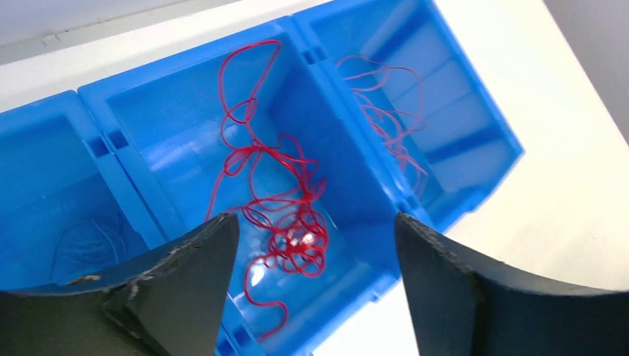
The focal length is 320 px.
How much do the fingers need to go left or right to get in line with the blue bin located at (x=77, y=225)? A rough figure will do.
left 8 in

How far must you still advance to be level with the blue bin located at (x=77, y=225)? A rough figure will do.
2 in

